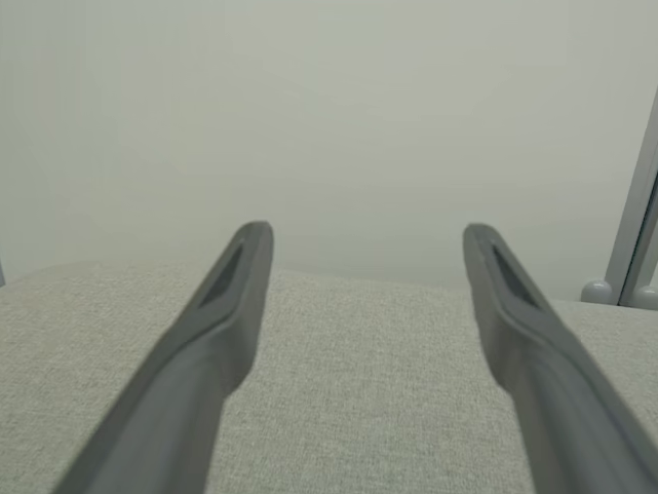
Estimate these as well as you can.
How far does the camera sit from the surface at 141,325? about 0.382 meters
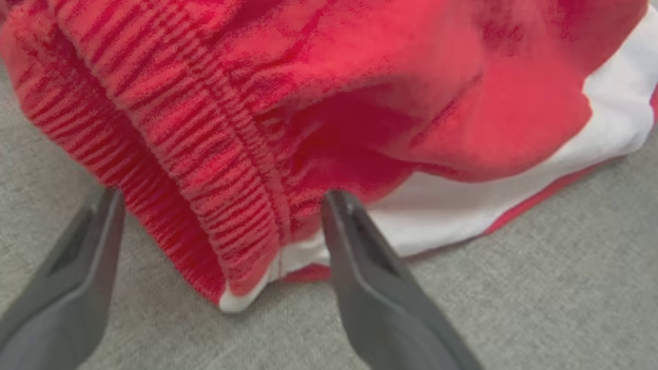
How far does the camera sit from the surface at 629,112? about 0.225 meters
